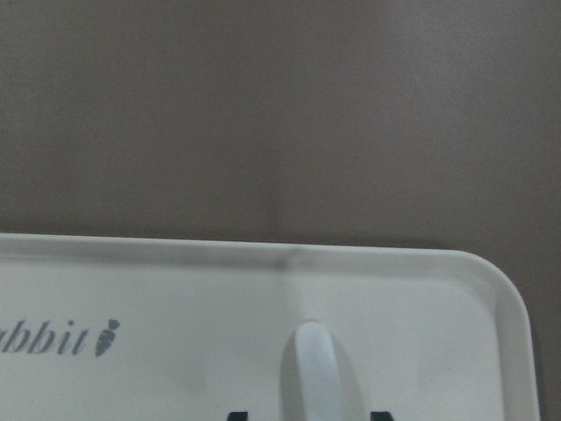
Query: Estimate how far from the lens the point at (x=238, y=131) is.
Result: 21.8 cm
Query: So how far is the point at (x=238, y=131) from the point at (x=73, y=385)?
Result: 14.4 cm
Query: Order the point at (x=386, y=90) and the point at (x=73, y=385) by distance to the camera: which is closest?
Result: the point at (x=73, y=385)
Query: Not the pixel distance, the real one: how far is the point at (x=53, y=202) from the point at (x=301, y=338)?
Result: 13.9 cm
